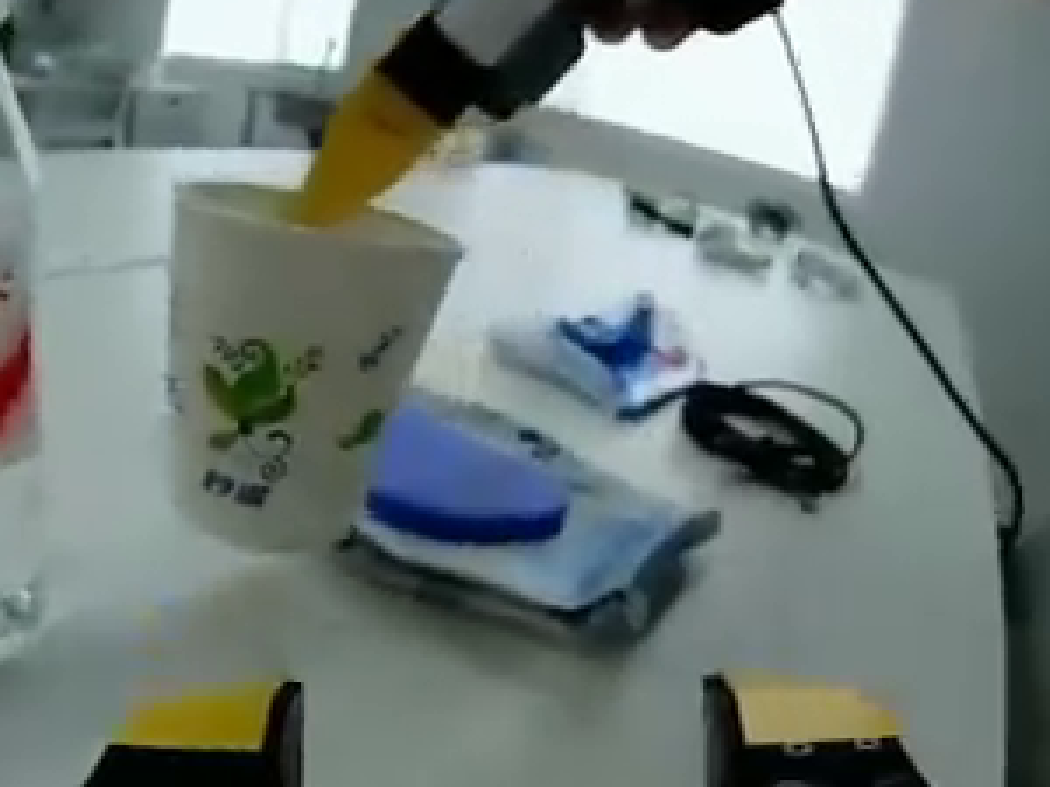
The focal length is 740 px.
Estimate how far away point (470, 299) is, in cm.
56.4
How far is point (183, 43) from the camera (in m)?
3.68
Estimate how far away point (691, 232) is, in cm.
126.0
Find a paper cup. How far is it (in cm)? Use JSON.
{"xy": [302, 327], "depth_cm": 16.0}
